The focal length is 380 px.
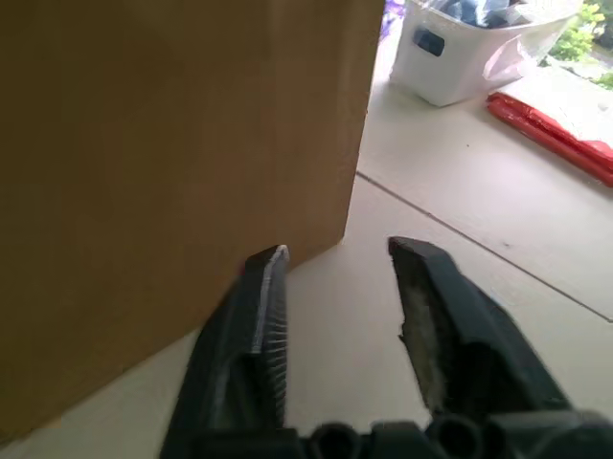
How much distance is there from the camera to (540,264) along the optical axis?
262 mm

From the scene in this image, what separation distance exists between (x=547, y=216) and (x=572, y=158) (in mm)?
103

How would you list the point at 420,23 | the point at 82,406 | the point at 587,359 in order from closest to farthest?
the point at 82,406
the point at 587,359
the point at 420,23

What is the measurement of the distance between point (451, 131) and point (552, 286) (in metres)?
0.177

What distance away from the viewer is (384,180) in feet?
0.953

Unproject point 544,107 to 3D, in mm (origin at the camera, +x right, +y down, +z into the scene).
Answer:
(251, -127, 386)

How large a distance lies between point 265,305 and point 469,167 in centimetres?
30.5

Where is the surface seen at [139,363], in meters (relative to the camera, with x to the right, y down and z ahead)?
(-0.075, 0.062, 0.173)

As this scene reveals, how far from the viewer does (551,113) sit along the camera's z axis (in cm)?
37.9

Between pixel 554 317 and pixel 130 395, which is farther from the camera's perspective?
pixel 554 317

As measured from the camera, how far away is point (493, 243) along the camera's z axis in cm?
26.7

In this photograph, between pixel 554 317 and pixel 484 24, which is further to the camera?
pixel 484 24

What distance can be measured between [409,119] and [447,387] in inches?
13.21

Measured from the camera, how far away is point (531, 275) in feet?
0.833

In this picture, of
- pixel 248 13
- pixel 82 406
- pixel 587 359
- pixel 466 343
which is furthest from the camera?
pixel 587 359

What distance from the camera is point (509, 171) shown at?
33.9 cm

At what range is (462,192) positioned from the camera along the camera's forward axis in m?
0.300

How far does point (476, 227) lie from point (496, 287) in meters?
0.052

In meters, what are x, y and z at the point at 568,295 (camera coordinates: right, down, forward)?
(0.178, 0.044, 0.249)

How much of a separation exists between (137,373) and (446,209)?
22.8 cm

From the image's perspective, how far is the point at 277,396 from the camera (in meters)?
0.069

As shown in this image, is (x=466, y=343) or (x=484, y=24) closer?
(x=466, y=343)

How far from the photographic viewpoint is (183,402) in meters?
0.061
